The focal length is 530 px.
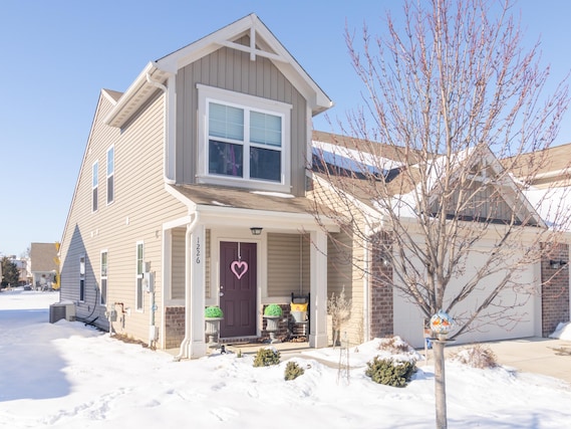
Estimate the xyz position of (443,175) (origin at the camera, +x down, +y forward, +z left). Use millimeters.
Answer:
(-332, 4492, -1338)

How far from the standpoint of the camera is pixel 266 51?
12122 mm

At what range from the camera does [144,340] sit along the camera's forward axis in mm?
11395

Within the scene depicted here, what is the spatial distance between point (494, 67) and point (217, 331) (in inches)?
282

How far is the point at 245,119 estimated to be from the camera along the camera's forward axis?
38.5ft

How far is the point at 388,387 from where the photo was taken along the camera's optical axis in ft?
23.1

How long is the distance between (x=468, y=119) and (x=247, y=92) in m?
8.02

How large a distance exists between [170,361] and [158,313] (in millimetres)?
1817

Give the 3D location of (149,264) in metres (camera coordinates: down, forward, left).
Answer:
(1.09, 11.38, 2.95)

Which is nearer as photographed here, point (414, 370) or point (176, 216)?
point (414, 370)

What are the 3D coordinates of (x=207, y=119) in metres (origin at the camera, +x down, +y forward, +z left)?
(-2.03, 11.23, 1.67)

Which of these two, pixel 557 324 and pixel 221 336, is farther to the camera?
pixel 557 324

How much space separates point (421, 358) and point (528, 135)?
19.1 feet

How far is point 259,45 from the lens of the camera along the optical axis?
39.5 ft

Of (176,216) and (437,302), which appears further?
(176,216)

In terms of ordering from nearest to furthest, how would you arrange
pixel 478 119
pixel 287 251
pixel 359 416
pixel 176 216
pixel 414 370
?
pixel 478 119 < pixel 359 416 < pixel 414 370 < pixel 176 216 < pixel 287 251

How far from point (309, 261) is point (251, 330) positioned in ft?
6.65

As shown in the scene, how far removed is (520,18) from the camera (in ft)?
14.9

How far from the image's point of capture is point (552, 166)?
732 inches

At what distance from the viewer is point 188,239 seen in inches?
370

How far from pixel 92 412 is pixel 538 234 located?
5.13 metres

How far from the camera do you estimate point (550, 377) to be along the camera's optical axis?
8263 millimetres

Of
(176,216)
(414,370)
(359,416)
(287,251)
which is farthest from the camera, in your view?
(287,251)
